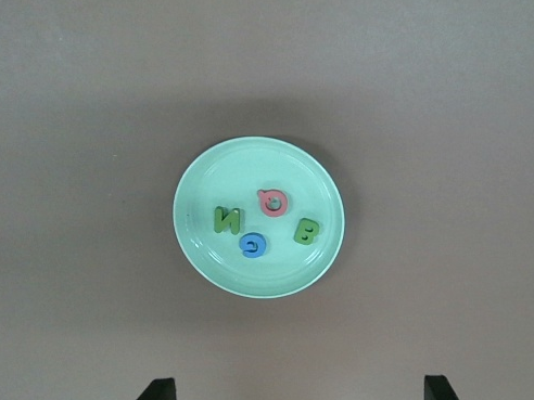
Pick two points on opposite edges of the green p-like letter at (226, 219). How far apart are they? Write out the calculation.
Actual span ≈ 3.1 cm
Edges: (214, 218), (240, 222)
Apparent span = sqrt((240 - 214)^2 + (222 - 218)^2) = 26 px
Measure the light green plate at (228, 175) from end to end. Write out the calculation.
Actual span ≈ 19.7 cm
Edges: (174, 217), (344, 217)
Apparent span = 344 - 174 = 170 px
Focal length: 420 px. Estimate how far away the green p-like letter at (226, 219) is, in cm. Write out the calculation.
Distance = focal length * actual span / apparent span = 420 * 3.1 / 26 = 50.1 cm
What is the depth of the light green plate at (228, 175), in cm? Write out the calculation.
Distance = focal length * actual span / apparent span = 420 * 19.7 / 170 = 48.7 cm
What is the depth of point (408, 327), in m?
0.562
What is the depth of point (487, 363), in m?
0.581
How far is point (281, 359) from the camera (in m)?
0.583
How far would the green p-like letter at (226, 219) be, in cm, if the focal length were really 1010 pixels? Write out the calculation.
Distance = focal length * actual span / apparent span = 1010 * 3.1 / 26 = 120.4 cm
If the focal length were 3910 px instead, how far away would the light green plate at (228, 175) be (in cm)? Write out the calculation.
Distance = focal length * actual span / apparent span = 3910 * 19.7 / 170 = 453.1 cm
